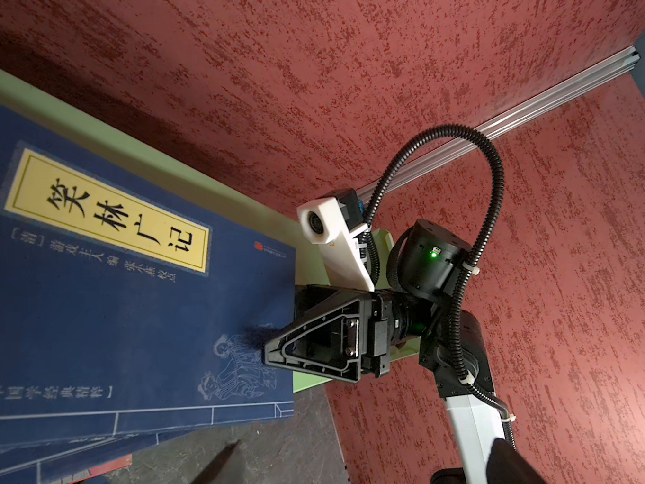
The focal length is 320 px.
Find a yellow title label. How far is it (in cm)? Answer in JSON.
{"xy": [55, 196], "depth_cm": 15.0}
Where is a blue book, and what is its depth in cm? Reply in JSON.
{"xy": [100, 302], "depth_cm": 15.4}
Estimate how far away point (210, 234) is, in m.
0.22
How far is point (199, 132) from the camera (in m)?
0.52
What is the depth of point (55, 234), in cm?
14.6
